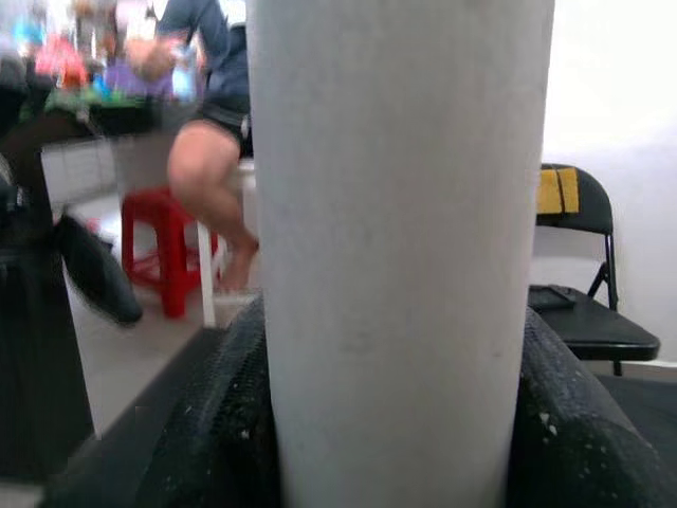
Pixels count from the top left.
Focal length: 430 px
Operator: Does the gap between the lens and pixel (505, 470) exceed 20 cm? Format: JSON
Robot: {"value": false}
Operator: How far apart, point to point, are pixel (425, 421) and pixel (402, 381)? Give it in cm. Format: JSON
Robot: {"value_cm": 0.6}
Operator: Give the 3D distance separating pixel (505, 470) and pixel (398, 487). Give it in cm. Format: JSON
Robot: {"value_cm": 1.7}
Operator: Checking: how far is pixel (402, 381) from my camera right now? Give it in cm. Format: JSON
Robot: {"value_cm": 5.4}
